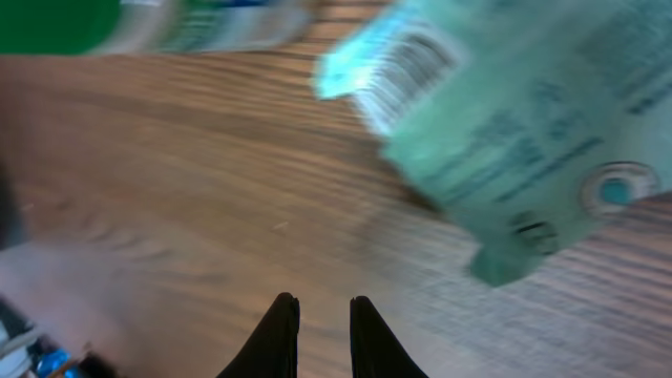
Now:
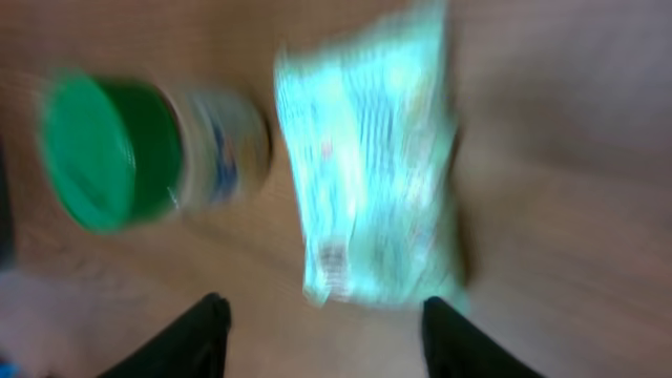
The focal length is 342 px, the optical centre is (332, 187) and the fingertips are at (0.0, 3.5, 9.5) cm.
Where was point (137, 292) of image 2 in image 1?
[159, 246]
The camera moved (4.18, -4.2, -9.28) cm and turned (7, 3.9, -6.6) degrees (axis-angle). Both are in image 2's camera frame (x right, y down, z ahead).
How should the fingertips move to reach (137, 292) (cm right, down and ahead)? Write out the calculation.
Match in image 1: (159, 246)
Lens distortion: small, but the point shifts too little to triangulate reliably
Estimated depth ≈ 29.1 cm
Right of the camera ≈ -16.9 cm
Down from the camera ≈ 9.1 cm
From the fingertips = (right, down, depth) - fingertips = (-16.9, 9.1, 29.1) - (0.0, 3.5, 9.5) = (-16.9, 5.6, 19.6) cm
Would closing now pinch that exact spot? no
